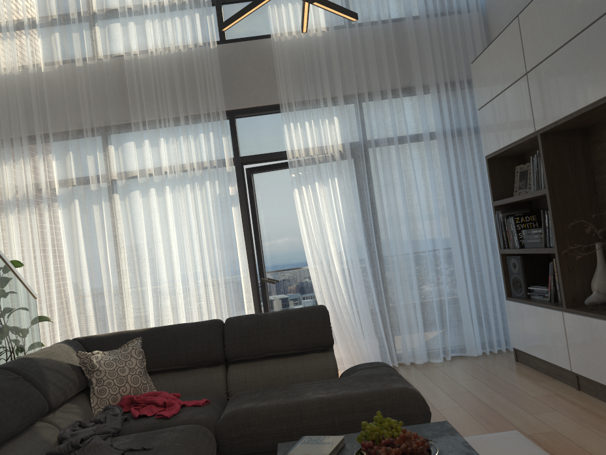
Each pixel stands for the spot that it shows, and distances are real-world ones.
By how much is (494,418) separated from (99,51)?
443 centimetres

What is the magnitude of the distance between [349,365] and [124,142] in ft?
9.14

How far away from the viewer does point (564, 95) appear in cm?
340

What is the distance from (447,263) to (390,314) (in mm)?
689

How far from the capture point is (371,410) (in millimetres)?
2662

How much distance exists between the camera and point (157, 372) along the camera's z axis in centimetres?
340

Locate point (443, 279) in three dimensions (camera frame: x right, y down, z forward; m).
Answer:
(1.23, 0.45, 5.09)

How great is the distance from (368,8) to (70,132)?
2896 millimetres

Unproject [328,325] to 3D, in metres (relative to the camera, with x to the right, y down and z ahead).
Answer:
(0.15, 0.58, 3.45)

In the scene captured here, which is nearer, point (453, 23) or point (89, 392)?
point (89, 392)

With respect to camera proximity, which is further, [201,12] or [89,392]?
[201,12]

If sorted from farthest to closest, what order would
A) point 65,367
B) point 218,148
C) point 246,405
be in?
point 218,148
point 65,367
point 246,405

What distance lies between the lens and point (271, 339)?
11.2 feet

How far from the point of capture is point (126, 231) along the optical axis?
502cm

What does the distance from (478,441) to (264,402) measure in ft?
3.79

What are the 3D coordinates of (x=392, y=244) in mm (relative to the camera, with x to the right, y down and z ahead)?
(797, 152, 5179)

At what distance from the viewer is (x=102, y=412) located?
2.92 meters

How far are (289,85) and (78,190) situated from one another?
2071mm

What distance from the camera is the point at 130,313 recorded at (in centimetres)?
499

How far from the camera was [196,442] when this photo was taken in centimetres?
234

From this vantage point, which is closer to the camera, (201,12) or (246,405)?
(246,405)

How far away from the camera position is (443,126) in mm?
5212

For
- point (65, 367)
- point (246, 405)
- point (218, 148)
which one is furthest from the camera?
point (218, 148)
